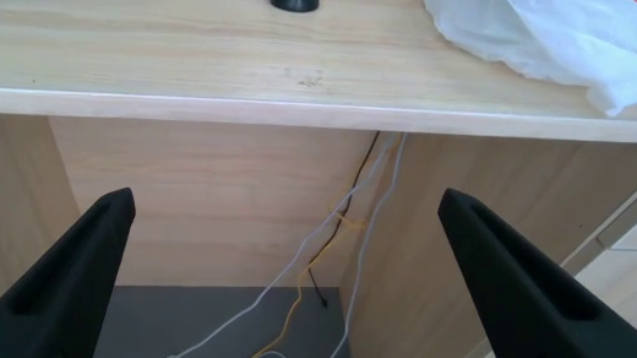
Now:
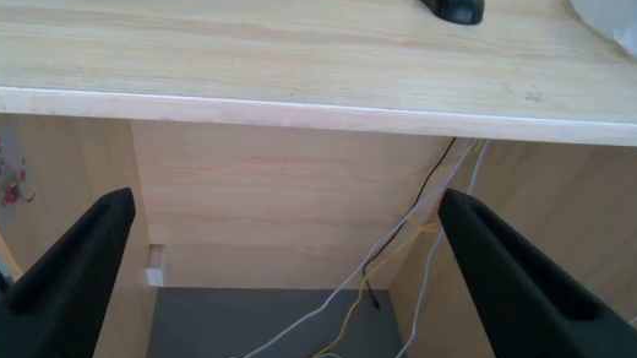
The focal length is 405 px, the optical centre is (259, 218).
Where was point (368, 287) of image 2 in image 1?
[312, 284]
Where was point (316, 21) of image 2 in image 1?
[126, 9]
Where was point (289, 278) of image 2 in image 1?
[235, 276]
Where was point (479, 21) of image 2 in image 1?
[312, 9]
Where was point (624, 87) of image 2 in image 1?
[419, 72]
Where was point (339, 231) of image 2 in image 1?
[277, 227]
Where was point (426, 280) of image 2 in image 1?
[364, 276]
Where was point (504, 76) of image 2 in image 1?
[294, 60]
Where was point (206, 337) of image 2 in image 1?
[147, 335]
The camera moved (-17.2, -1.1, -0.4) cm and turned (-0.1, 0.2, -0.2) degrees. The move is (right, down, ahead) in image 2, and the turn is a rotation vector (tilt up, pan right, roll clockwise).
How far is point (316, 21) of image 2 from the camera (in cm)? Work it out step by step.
Same point in image 1: (126, 9)
Lens distortion: small
Corrected for the turn = (126, 9) rotated by (0.1, -0.2, 0.2) degrees = (125, 7)
Disparity in x = 125 - 316 = -191 px
Pixels from centre = 125 - 259 = -134 px
Depth = (focal length · move right - pixels from centre · move ahead) / disparity = (405 · (-17.2) - (-134) · (-0.4)) / (-191) = (-6966 - 53.6) / (-191) = -7019.6 / (-191) = 36.8 cm
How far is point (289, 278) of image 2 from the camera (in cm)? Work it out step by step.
Same point in image 1: (235, 276)
Lens distortion: small
Corrected for the turn = (235, 276) rotated by (0.1, -0.2, 0.2) degrees = (233, 275)
Disparity in x = 233 - 289 = -56 px
Pixels from centre = 233 - 259 = -26 px
Depth = (focal length · move right - pixels from centre · move ahead) / disparity = (405 · (-17.2) - (-26) · (-0.4)) / (-56) = (-6966 - 10.4) / (-56) = -6976.4 / (-56) = 124.6 cm
